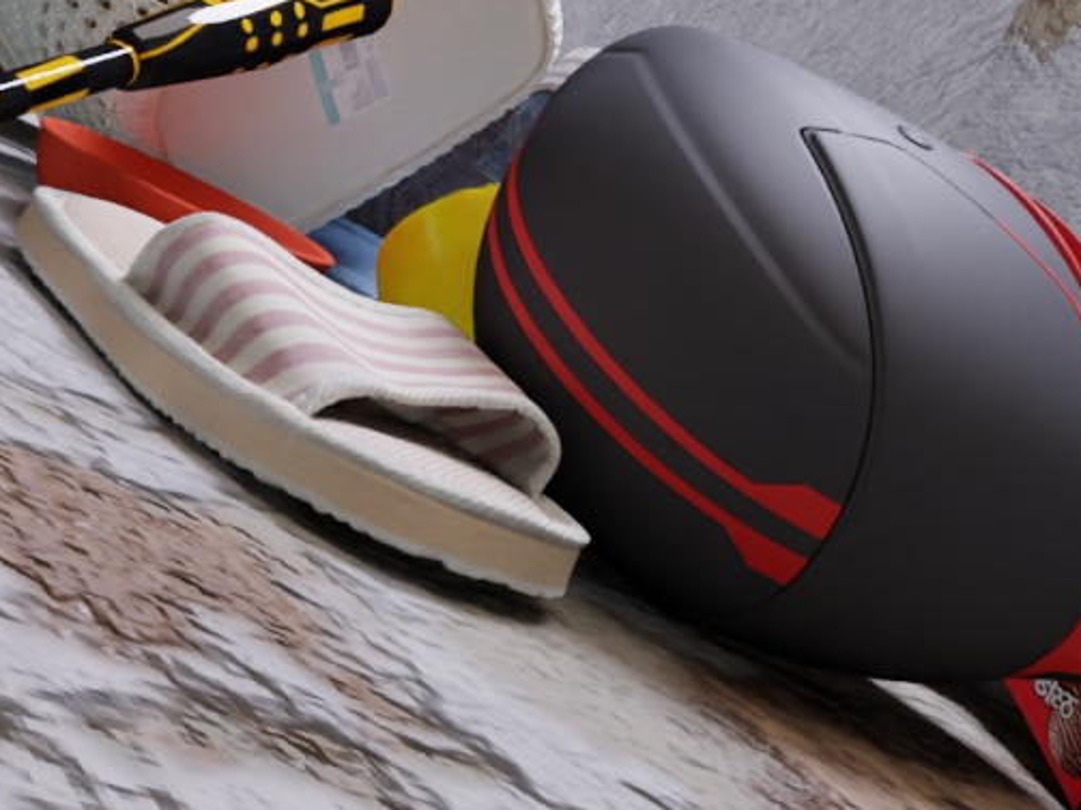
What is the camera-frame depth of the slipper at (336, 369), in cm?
58.4
